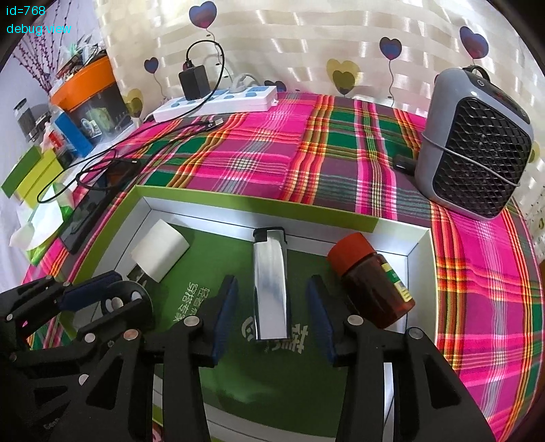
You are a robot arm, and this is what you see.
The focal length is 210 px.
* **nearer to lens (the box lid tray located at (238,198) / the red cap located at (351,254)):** red cap
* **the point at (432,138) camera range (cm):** 11.9
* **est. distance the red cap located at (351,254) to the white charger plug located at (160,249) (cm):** 12.6
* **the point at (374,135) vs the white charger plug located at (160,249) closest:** white charger plug located at (160,249)
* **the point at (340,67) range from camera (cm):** 27.9
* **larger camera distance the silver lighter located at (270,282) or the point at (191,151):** point at (191,151)
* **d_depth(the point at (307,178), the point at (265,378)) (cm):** 9.1
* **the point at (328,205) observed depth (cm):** 17.0
